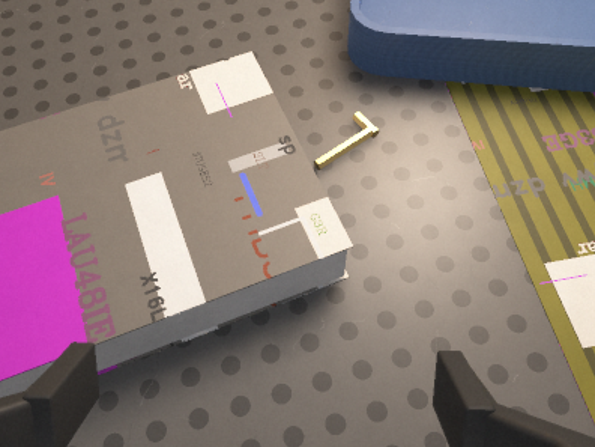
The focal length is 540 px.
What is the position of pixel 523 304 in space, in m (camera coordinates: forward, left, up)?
(0.259, -0.108, -0.039)

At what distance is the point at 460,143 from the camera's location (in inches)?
12.14

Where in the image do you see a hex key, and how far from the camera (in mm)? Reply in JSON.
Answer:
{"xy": [350, 142], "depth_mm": 304}

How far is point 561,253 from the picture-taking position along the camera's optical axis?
27.2 centimetres

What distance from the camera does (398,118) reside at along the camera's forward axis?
319 millimetres

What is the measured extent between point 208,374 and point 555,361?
0.158m

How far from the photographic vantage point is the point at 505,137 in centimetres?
30.9

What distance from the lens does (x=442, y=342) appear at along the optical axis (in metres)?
0.251

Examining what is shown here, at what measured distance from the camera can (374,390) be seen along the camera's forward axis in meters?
0.241

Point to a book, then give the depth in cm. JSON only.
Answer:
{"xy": [105, 235], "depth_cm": 24.5}

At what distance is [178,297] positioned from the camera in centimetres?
22.9

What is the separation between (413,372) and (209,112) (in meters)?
0.164

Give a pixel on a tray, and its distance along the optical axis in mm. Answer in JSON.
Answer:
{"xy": [514, 3], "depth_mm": 359}

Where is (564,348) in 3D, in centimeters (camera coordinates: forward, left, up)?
(24.8, -12.2, -5.7)

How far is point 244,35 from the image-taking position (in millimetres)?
358
